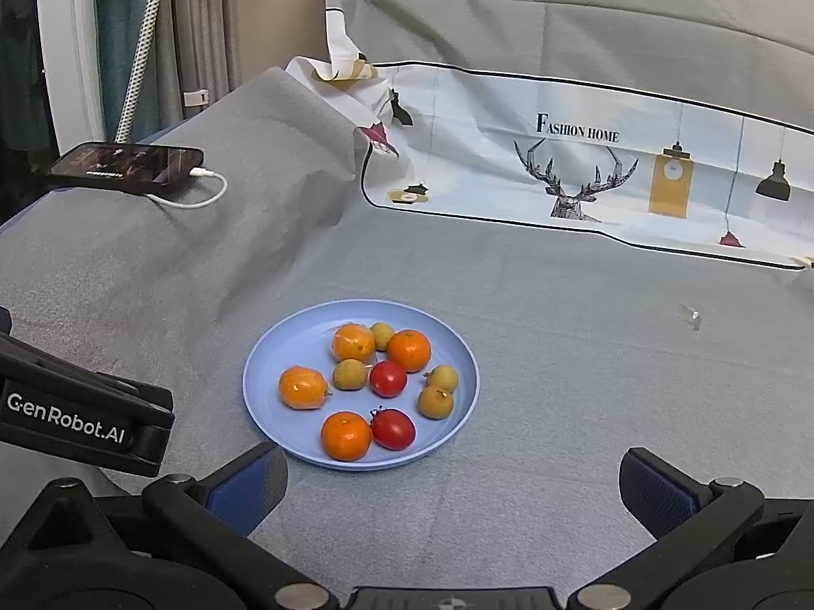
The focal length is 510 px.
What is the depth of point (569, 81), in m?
0.686
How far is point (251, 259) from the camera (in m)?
0.480
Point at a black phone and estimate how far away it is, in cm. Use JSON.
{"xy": [114, 166], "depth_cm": 38.4}
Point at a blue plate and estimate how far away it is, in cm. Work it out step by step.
Position in the image: (300, 340)
Edge pixels: (243, 385), (479, 385)
Size in the image = 479 - 243 = 236 px
Actual size: about 19.7 cm
Distance = focal length * actual size / size in the image = 510 * 19.7 / 236 = 42.6 cm
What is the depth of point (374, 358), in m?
0.451
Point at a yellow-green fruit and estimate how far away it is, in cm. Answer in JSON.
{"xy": [350, 374], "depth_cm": 42.3}
